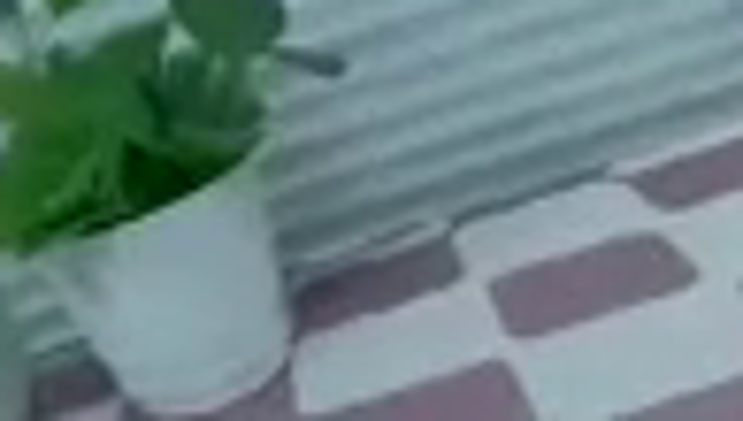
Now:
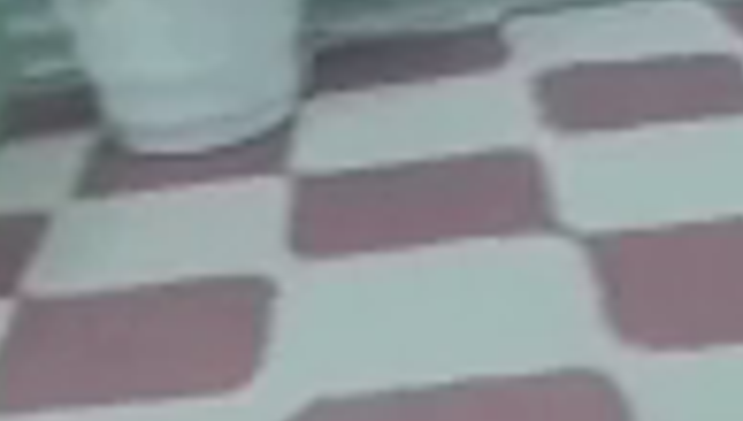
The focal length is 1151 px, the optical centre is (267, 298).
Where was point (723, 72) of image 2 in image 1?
[652, 251]
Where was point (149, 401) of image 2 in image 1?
out of view
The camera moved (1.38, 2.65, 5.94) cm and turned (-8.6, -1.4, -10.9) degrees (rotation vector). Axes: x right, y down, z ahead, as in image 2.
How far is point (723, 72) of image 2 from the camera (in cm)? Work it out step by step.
Match in image 1: (652, 251)
Lens distortion: too large to triangulate
Estimated depth ≈ 42.3 cm
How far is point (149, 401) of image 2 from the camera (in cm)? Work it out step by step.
Match in image 1: out of view, so can't triangulate
Estimated depth ≈ 29.9 cm
